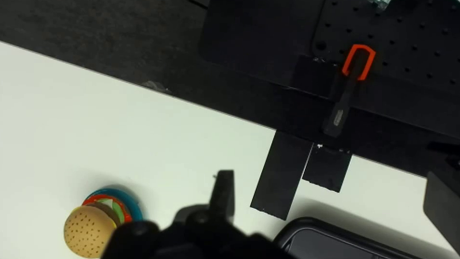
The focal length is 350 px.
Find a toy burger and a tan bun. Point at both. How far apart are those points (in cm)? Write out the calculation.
Toy burger: pixel (109, 209), depth ~ 46.5 cm
Tan bun: pixel (89, 224), depth ~ 44.7 cm
Offset across the image ~ 2.2 cm
Depth offset = 46.5 - 44.7 = 1.8 cm
Straight-line distance = sqrt(offset across the image**2 + depth offset**2) = sqrt(2.2**2 + 1.8**2) = 2.8 cm
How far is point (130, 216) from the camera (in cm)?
48.8
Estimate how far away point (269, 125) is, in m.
0.478
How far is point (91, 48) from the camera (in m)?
1.496
